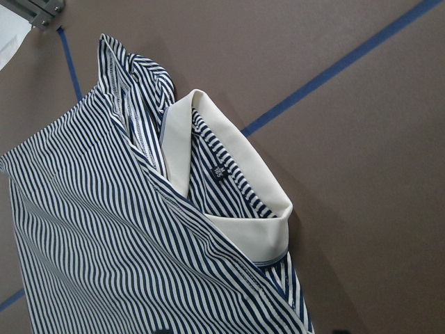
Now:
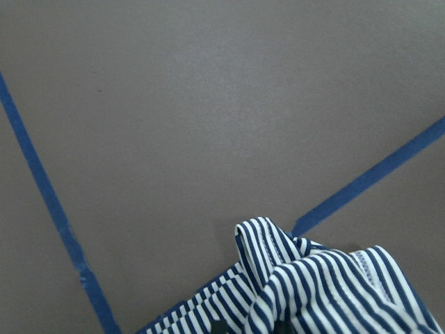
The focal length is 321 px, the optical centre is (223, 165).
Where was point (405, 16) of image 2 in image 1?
out of view
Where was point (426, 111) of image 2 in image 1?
[314, 66]
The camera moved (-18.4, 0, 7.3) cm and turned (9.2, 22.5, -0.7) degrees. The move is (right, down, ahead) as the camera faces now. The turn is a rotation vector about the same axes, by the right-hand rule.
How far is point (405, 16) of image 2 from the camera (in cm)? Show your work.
In image 1: out of view, so can't triangulate
Depth by eye ≈ 26.6 cm
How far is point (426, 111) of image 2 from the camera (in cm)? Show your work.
In image 1: (314, 66)
Lens distortion: small
With the camera's turn undone = (314, 66) rotated by (-9.2, -22.5, 0.7) degrees = (185, 123)
Shift in x = 185 − 426 = -241 px
Pixels from centre = 185 − 223 = -38 px
Depth = (focal length × move right − pixels from centre × move ahead) / shift = (321 × (-18.4) − (-38) × 7.3) / (-241) = (-5906.4 − (-277.4)) / (-241) = -5629 / (-241) = 23.4 cm
